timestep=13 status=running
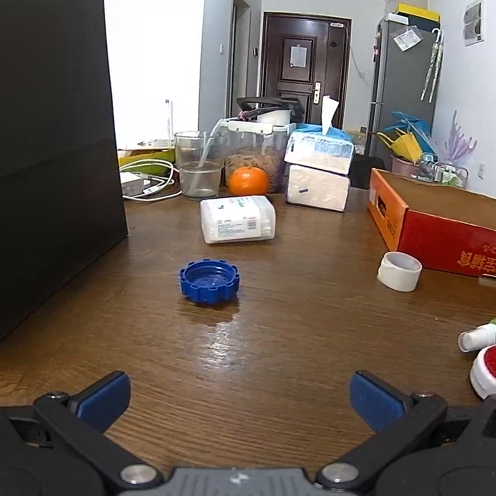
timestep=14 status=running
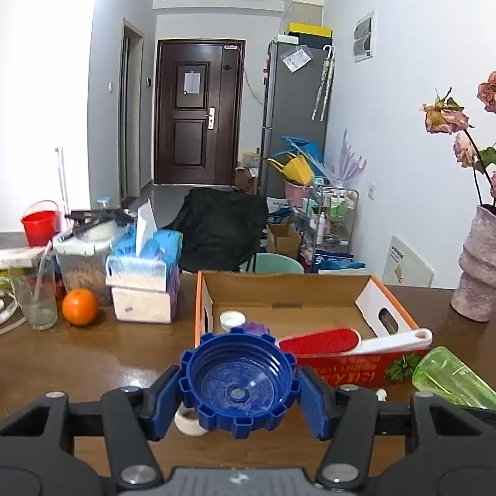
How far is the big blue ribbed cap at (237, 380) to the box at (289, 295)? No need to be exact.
about 489 mm

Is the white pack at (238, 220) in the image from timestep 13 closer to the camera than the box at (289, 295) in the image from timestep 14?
yes

